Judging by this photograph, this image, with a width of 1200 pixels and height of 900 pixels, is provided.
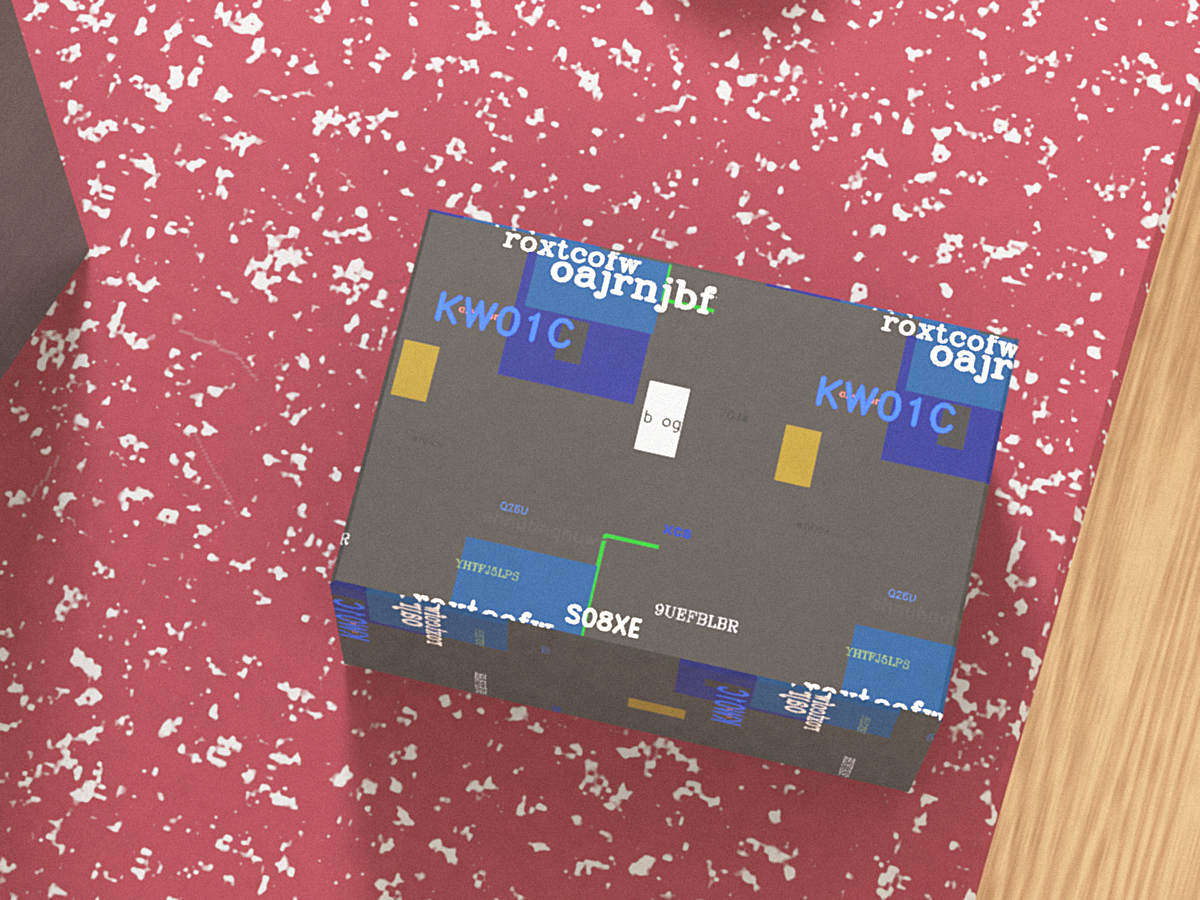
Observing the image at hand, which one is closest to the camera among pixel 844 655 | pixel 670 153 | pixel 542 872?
pixel 844 655

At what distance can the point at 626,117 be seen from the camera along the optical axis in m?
0.667

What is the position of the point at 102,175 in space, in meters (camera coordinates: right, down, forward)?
(-0.093, -0.051, 0.661)

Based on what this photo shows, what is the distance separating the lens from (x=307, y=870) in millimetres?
620

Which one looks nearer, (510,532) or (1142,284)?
(510,532)

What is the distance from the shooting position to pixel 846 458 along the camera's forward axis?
59.1 centimetres

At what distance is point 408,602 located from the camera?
58.2 cm

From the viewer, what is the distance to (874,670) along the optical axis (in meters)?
0.580

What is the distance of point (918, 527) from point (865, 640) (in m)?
0.022

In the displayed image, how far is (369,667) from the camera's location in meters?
0.629

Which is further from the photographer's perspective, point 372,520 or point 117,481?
point 117,481

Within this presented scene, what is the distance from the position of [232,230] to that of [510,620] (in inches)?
4.58

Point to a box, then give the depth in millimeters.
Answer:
(672, 500), 588 millimeters

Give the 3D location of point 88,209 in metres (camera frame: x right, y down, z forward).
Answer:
(-0.096, -0.045, 0.658)

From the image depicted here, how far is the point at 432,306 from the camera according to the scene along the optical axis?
1.962 feet

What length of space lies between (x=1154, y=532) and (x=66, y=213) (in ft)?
2.936

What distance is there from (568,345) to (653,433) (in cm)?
2.1

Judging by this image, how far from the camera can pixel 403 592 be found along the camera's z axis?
1.910ft
